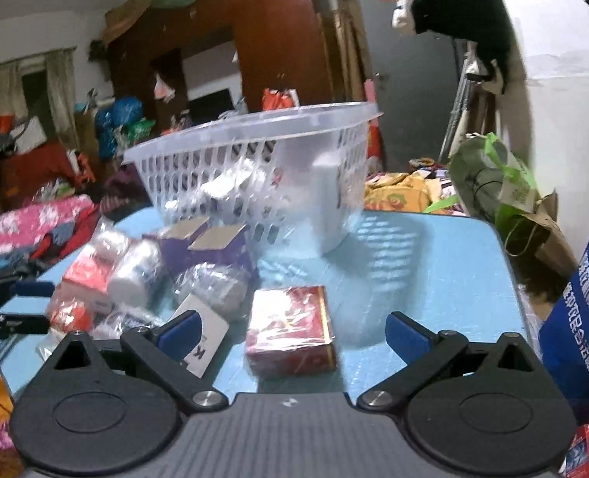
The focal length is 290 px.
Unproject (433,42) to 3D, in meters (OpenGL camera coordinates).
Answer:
(1.176, 1.688, -1.840)

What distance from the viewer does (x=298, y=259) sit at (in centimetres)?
27.3

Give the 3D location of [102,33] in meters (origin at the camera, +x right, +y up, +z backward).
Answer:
(-2.463, 2.660, -2.368)

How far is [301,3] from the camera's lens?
177.5 cm

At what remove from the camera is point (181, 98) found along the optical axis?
3.022m

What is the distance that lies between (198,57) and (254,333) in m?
3.618

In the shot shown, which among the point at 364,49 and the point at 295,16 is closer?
the point at 295,16

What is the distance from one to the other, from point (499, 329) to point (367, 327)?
0.314 feet

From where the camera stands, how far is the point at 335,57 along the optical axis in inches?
83.77

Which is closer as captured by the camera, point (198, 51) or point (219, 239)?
point (219, 239)

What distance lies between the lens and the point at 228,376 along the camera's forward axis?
16.2cm

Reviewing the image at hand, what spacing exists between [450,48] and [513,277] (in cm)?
260.5

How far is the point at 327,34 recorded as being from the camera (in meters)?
1.991

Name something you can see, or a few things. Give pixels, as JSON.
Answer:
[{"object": "big blue bag", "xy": [581, 295]}]

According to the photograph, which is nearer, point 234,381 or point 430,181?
point 234,381

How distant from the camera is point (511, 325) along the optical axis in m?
0.153

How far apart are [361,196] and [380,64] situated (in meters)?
2.393

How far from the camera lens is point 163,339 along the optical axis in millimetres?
90
